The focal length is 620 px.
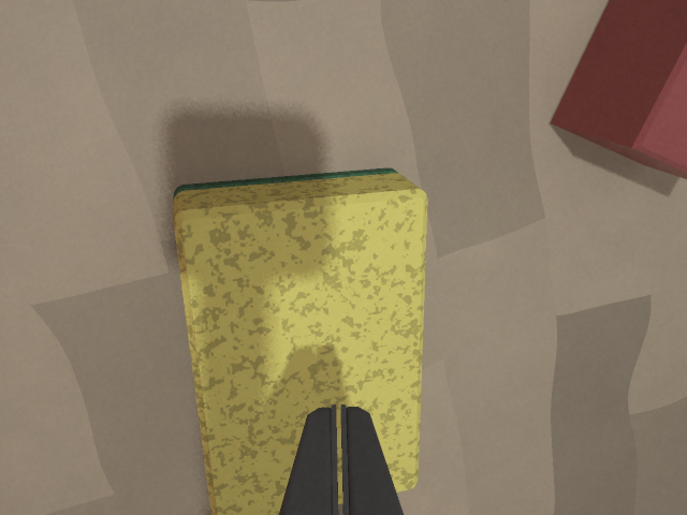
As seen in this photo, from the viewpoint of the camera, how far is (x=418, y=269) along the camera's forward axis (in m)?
0.182

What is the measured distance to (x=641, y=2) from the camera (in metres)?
0.182

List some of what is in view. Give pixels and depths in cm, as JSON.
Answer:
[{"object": "cube", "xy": [633, 85], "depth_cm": 17.5}, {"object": "sponge", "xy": [301, 321], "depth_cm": 17.9}]

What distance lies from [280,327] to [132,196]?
5.8 cm

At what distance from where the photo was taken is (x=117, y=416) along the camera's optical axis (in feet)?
0.680

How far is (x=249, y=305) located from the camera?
6.80 inches

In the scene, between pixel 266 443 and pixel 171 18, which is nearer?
pixel 171 18

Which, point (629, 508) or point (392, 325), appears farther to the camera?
point (629, 508)

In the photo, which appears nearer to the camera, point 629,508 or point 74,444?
point 74,444

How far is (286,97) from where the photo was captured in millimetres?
183

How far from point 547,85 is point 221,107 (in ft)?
0.346

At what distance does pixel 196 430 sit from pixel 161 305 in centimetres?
5.0

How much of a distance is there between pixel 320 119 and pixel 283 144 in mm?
13

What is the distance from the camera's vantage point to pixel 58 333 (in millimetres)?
192

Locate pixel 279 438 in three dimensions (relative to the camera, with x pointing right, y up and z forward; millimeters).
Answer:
(-20, -56, 192)

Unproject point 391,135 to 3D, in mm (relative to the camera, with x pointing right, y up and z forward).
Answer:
(15, 38, 195)

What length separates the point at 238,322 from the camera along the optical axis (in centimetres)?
17.4

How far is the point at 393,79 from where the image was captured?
0.189m
